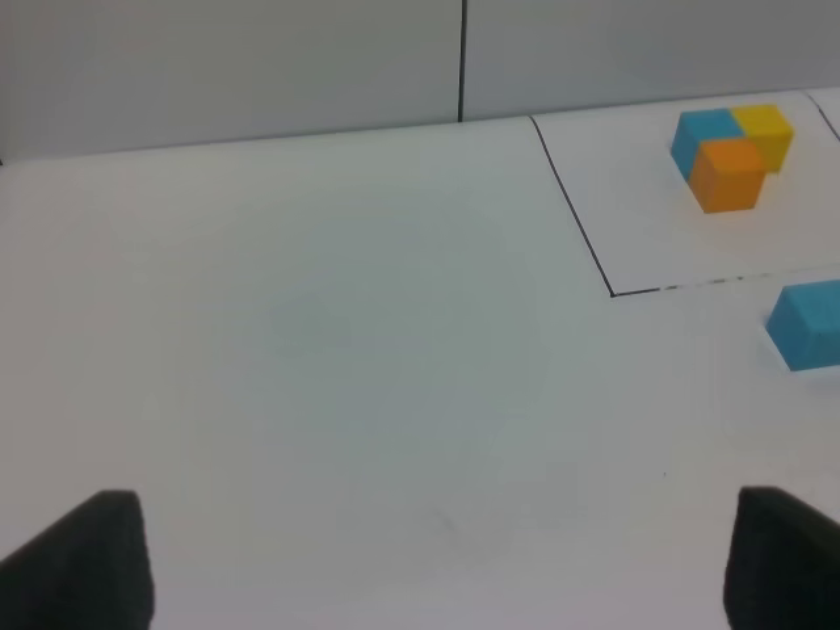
**Question:** teleop check: sideways distance from claw to the blue cube?
**Answer:** Right 23.0cm.

**Question:** How far ahead of your fingertips is the blue cube, counting only the way the gripper faces?
**Answer:** 34.5cm.

